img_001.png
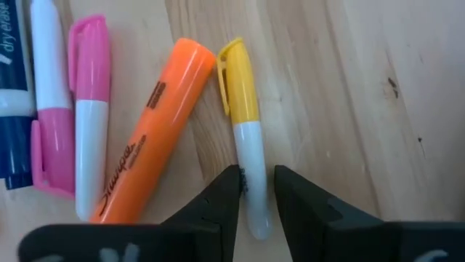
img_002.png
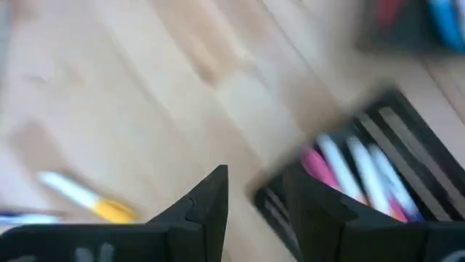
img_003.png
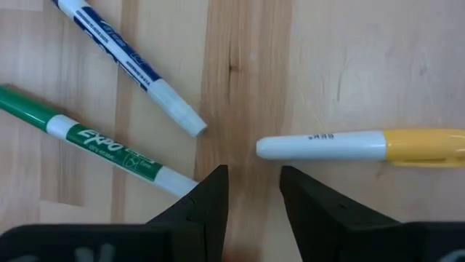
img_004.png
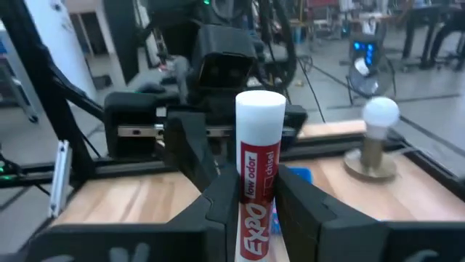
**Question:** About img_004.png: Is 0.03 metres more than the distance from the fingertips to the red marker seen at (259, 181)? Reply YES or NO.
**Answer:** YES

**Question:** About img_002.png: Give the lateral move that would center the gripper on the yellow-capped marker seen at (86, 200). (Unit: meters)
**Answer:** Compared with the fingertips, the yellow-capped marker seen at (86, 200) sits off to the side by 0.135 metres left.

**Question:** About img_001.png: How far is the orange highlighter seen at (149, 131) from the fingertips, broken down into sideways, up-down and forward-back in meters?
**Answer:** In the end effector's own frame, reaching the orange highlighter seen at (149, 131) takes a move of 0.040 metres left, 0.027 metres up and 0.017 metres back.

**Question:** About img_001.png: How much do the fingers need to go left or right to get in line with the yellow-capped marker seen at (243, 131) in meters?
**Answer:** The lateral offset of the yellow-capped marker seen at (243, 131) from the gripper fingertips is 0.007 metres left.

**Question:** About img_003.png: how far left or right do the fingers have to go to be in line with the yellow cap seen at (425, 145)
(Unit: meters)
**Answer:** The left/right gap between the gripper fingers and the yellow cap seen at (425, 145) measures 0.060 metres right.

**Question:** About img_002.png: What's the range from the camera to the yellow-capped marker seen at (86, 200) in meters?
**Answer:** Looking through the camera, the yellow-capped marker seen at (86, 200) is about 0.198 metres away.

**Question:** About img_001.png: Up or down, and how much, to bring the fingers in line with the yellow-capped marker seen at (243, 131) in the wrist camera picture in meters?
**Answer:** Aligning the fingers with the yellow-capped marker seen at (243, 131), as seen in the wrist camera, takes a vertical move of 0.026 metres up.

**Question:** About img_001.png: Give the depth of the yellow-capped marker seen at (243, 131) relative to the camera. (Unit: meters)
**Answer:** The estimated depth of the yellow-capped marker seen at (243, 131) from the camera is 0.087 metres.

